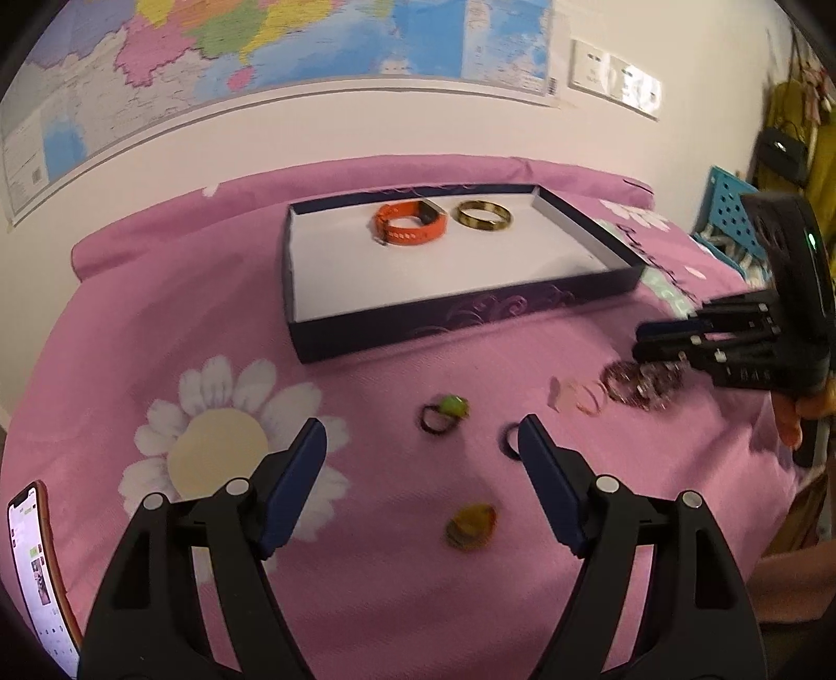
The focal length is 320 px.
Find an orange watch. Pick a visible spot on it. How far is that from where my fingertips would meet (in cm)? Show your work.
Where the fingertips would meet: pixel (420, 421), depth ≈ 13.1 cm
Orange watch: pixel (433, 218), depth ≈ 28.7 cm
Forward = object depth − fingertip depth = 28.7 − 13.1 = 15.6 cm
Right of the fingertips ≈ 1.2 cm
Down from the fingertips ≈ -14.6 cm
Straight-line distance = √(forward² + right² + down²) = √(15.6² + 1.2² + (-14.6)²) = 21.4 cm
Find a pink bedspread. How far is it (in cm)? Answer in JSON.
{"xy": [170, 376], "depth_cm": 16.2}
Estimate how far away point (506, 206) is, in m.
0.355
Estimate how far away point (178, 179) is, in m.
0.288
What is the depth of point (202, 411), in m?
0.149
